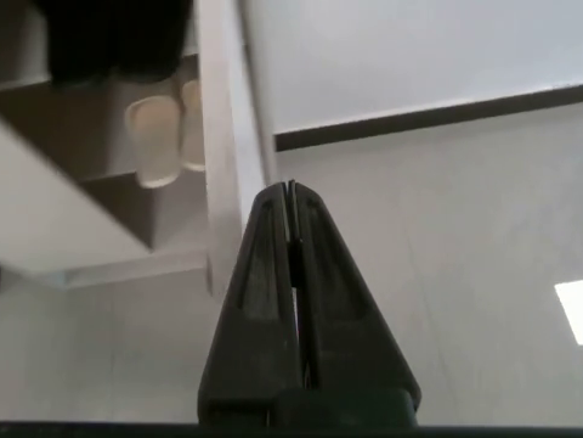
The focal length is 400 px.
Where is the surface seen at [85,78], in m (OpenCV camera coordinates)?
(-0.246, -0.168, 0.451)

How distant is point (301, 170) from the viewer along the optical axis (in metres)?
1.028

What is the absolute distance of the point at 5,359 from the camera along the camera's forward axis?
36.26 inches

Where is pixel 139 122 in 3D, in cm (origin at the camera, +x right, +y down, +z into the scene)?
(-27.2, -17.2, 68.2)

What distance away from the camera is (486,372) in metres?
0.863

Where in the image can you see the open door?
(225, 134)

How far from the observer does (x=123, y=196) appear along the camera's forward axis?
881 mm

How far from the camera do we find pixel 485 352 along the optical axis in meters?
0.877

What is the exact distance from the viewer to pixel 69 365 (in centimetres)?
91.1

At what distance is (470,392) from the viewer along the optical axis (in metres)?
0.852

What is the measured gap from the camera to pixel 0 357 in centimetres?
92.3
